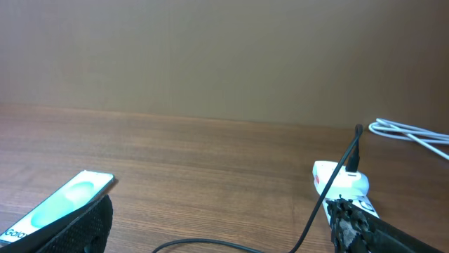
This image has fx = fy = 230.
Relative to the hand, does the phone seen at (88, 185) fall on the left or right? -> left
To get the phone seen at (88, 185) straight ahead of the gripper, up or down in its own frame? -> down
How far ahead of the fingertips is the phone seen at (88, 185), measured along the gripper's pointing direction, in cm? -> 22.3
